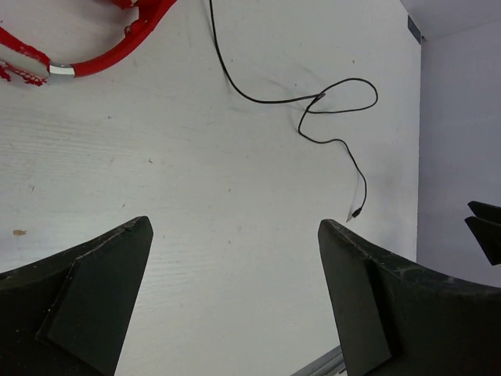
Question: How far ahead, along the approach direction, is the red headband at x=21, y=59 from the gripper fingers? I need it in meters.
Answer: 0.092 m

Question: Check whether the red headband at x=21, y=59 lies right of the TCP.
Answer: no

